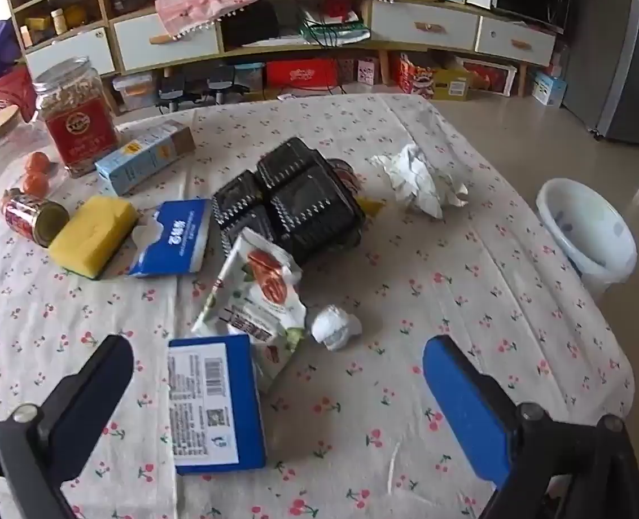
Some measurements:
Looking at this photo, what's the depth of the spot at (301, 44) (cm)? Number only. 106.0
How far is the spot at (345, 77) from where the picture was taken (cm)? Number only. 128.7
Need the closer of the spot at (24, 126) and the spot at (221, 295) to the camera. spot at (221, 295)
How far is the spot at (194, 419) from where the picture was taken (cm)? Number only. 18.8
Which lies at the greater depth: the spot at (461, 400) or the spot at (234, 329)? spot at (234, 329)
